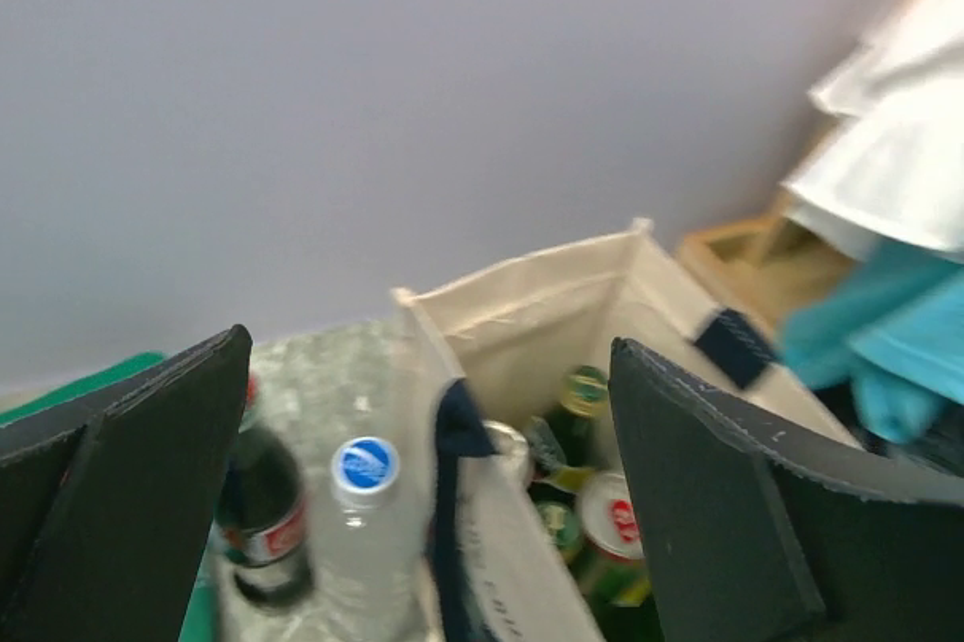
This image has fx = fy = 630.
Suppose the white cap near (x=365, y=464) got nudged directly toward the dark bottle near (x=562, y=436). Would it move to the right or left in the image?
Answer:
right
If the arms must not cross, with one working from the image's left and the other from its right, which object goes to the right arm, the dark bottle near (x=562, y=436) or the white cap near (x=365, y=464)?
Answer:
the dark bottle
